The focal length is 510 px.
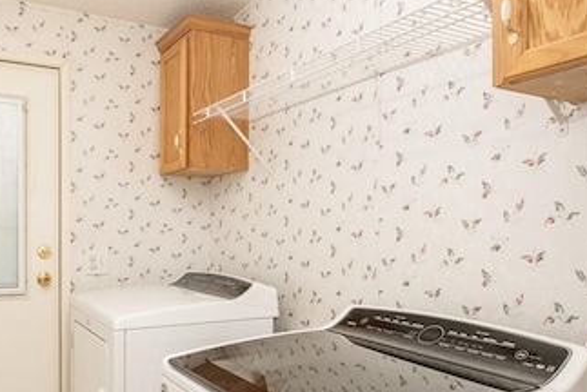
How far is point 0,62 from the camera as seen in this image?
7.99 ft

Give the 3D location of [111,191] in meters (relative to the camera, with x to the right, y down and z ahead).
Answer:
(-0.99, -0.02, 2.66)

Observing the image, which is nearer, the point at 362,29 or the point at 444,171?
the point at 444,171

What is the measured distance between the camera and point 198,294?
2227 mm

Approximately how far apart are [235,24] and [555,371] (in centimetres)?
209

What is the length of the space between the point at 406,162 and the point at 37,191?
5.94ft

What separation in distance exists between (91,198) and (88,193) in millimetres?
34

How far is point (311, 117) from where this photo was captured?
220cm

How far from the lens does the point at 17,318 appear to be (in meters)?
2.34

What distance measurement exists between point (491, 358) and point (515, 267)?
11.8 inches

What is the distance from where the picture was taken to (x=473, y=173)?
5.17 feet

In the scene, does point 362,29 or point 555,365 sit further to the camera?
point 362,29

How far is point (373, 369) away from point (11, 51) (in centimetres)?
230

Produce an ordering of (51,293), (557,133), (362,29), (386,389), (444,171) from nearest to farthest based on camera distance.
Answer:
(386,389), (557,133), (444,171), (362,29), (51,293)

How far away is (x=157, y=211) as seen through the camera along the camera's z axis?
277cm

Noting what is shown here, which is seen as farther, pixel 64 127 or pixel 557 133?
pixel 64 127

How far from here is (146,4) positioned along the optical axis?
262 cm

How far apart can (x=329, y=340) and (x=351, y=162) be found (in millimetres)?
716

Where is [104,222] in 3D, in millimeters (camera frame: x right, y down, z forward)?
(-1023, 142, 2613)

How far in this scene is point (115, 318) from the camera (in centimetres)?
176

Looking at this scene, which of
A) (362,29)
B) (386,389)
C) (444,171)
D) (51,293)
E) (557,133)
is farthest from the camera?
(51,293)

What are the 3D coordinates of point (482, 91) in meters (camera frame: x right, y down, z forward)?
(0.50, -0.27, 1.56)

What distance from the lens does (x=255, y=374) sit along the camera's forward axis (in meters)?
1.20
